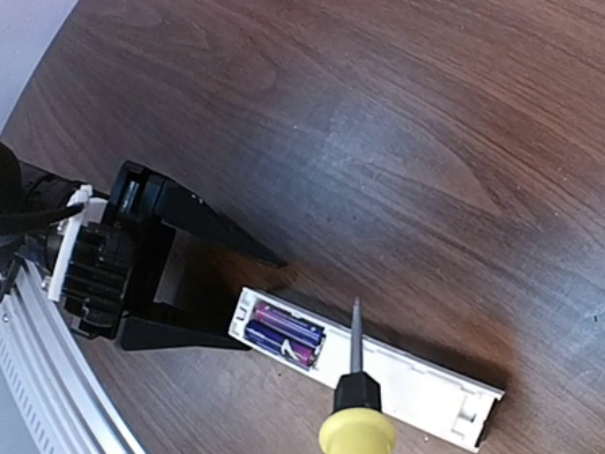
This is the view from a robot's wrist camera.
Operator: What's the camera depth reading for the spot at column 476, row 377? (Unit: mm) Digits only.
Robot: 205
Operator: Estimate the distance that separates the spot at column 540, row 8 and the spot at column 195, row 415. (Unit: mm) Digits only.
Robot: 340
Operator: How far does the spot at column 254, row 103 lie from the point of view of this shot? (Unit: mm) Digits only.
Robot: 317
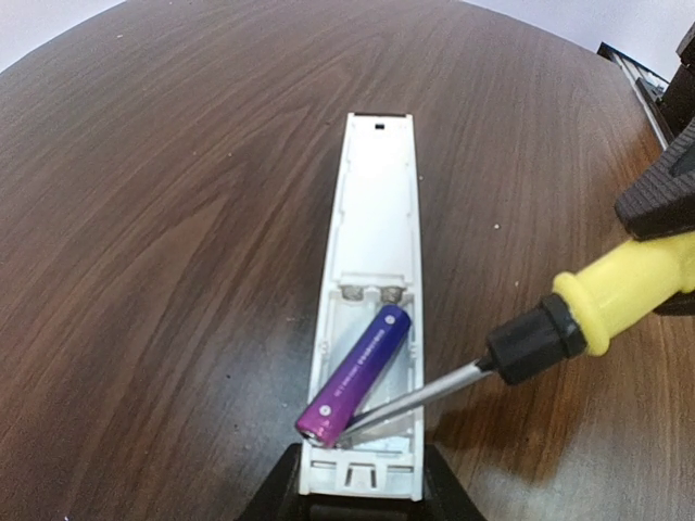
Operator: What's the camera depth reading for the spot at column 60, row 429? (Unit: mm) Digits only.
Robot: 89
Operator: Estimate the distance that separates the spot at column 255, row 173 and the spot at column 60, row 429. (Unit: mm) Digits only.
Robot: 134
Operator: How far does the spot at column 268, row 268 lie from the point of view of this shot? (Unit: mm) Digits only.
Robot: 132
